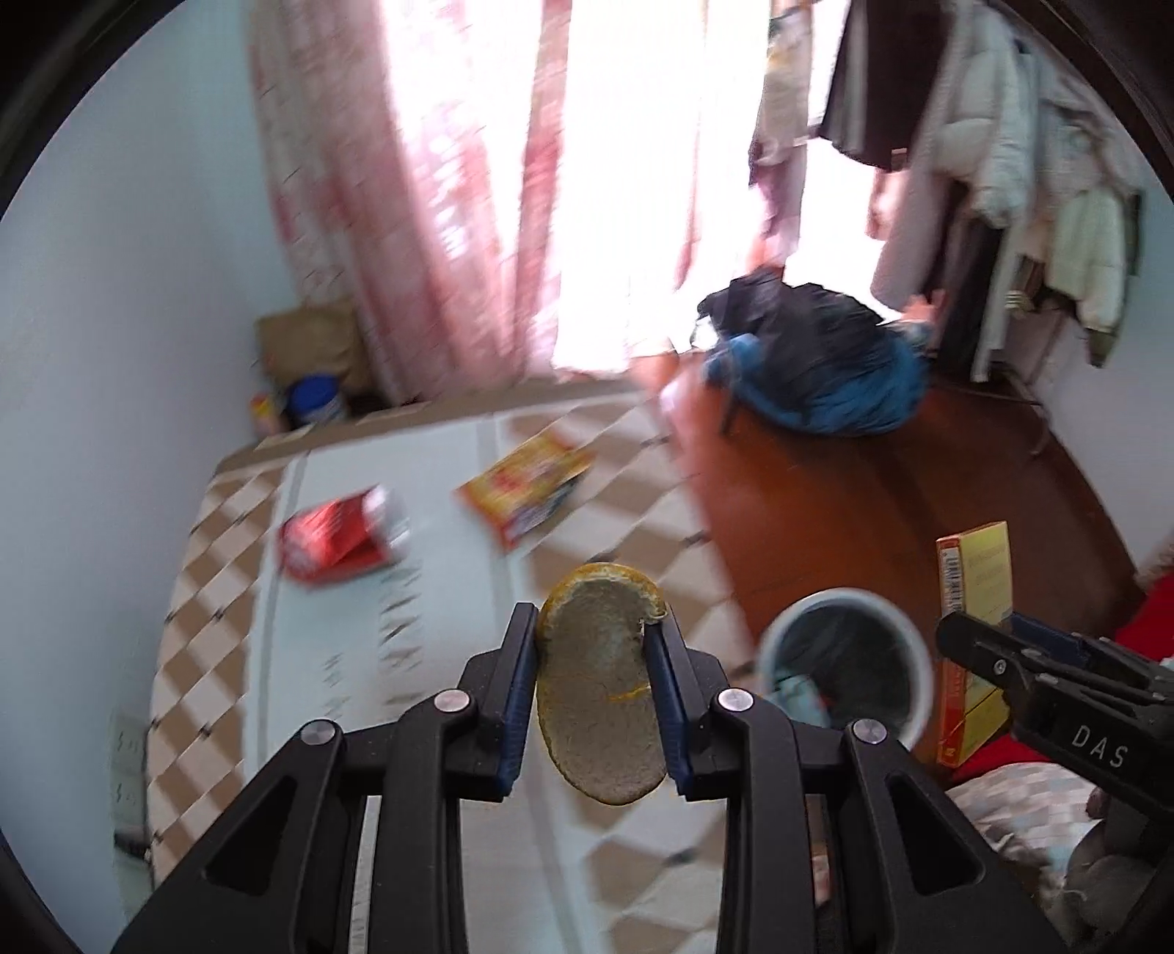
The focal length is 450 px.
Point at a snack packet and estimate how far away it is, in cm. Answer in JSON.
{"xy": [530, 489], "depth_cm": 39.0}
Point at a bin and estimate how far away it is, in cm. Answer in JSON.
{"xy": [844, 672], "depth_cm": 58.0}
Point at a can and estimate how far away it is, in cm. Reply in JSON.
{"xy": [340, 538], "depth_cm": 32.4}
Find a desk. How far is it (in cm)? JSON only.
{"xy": [441, 661], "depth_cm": 31.2}
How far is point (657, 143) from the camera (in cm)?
74.9
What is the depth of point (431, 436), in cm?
46.4
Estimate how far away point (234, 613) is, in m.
0.32
